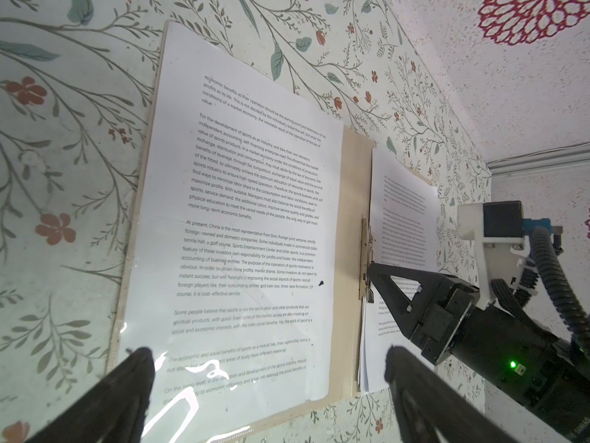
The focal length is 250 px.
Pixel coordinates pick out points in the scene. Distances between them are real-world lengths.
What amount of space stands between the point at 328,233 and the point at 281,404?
0.167 m

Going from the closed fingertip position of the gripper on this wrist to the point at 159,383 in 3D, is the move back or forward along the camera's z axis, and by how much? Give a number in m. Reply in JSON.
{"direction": "forward", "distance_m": 0.073}

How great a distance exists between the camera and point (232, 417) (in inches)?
7.96

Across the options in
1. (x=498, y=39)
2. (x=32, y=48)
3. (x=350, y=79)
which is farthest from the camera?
(x=498, y=39)

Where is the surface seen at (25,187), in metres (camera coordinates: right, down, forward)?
(-0.153, -0.018, 0.126)

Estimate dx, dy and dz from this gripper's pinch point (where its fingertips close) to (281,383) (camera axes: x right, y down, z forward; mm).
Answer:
(-4, 94, 143)

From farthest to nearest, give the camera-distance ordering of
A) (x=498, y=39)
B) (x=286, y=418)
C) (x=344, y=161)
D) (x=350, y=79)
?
(x=498, y=39)
(x=350, y=79)
(x=344, y=161)
(x=286, y=418)

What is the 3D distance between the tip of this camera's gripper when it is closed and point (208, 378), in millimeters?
131

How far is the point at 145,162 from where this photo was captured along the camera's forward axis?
168 mm

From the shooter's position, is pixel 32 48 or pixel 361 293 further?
pixel 361 293

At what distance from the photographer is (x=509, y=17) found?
46.7cm

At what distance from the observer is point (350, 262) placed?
31.6 cm

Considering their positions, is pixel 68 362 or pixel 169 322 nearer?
pixel 68 362

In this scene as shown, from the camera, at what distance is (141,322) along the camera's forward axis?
6.35 inches

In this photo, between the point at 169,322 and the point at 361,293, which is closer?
the point at 169,322

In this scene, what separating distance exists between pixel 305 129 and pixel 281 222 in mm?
103

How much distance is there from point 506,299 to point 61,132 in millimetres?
355

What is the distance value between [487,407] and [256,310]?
0.786 metres

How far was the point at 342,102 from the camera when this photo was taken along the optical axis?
1.073 ft

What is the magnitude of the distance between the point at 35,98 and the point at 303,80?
234 millimetres

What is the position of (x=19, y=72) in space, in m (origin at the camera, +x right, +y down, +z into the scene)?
(-0.158, -0.080, 0.127)

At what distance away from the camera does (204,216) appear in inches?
7.61

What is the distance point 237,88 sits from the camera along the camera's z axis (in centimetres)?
22.1

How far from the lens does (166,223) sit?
6.87 inches

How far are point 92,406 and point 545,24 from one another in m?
0.732

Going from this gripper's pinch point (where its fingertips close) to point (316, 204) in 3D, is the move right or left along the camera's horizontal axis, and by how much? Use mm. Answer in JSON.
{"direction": "right", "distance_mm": 32}

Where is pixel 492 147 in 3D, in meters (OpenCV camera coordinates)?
(0.567, -0.200, 0.768)
